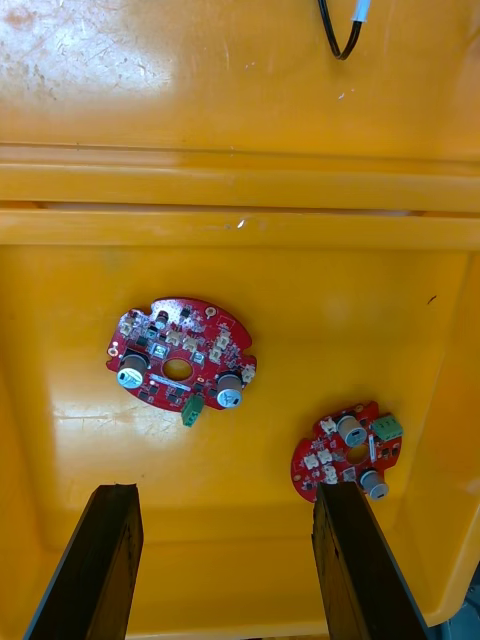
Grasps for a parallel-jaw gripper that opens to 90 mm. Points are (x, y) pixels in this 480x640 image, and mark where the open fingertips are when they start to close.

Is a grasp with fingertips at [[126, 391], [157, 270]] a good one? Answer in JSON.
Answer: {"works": true}

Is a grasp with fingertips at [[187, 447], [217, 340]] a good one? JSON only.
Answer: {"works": false, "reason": "finger_hits_object"}

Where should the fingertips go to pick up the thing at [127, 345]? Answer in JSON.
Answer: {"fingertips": [[138, 411], [265, 382]]}

